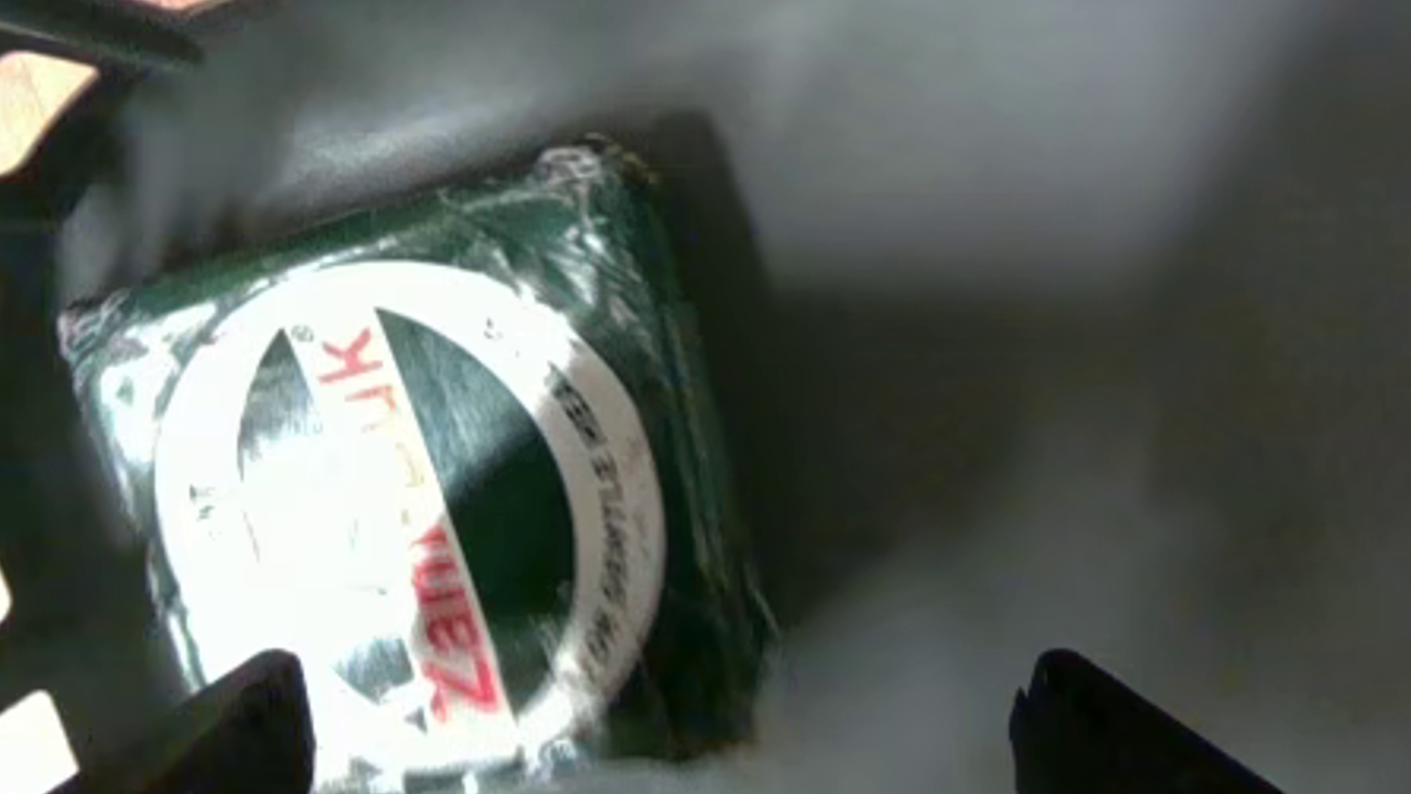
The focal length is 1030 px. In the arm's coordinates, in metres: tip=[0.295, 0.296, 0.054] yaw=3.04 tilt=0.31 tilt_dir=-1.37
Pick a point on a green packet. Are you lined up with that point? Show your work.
Green packet: at (400, 400)
Going straight down, the gripper lands at: (664, 624)
Error right in the image ≈ -0.030 m
Error up in the image ≈ 0.024 m
Image right, in the arm's axes = (cos(yaw), sin(yaw)) = (cos(3.04), sin(3.04)) = (-0.995, 0.101)
Image up, in the arm's axes = (-sin(yaw), cos(yaw)) = (-0.101, -0.995)
Move = error right × image right + error up × image up = -0.030 × (-0.995, 0.101) + 0.024 × (-0.101, -0.995) = (0.027, -0.027) m
Target = tip + move = (0.295, 0.296) + (0.027, -0.027) = (0.322, 0.269) m
Distance to move = √(0.027² + (-0.027)²) = 0.038 m
Lined up (within 0.02 m)? 0.038 ≥ 0.02, so no
